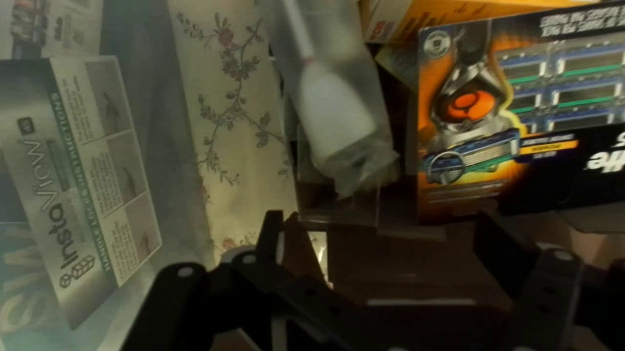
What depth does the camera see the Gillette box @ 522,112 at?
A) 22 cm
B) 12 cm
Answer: A)
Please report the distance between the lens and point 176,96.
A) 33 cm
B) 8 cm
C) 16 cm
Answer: A)
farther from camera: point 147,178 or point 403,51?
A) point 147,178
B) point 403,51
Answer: A)
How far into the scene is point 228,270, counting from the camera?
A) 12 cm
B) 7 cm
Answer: A)
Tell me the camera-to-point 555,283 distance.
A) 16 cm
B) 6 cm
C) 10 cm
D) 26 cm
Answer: C)
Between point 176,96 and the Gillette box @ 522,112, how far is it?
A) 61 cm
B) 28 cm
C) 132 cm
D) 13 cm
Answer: B)
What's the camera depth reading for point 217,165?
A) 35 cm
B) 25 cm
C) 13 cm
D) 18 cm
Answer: A)
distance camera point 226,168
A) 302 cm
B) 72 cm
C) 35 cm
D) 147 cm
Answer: C)
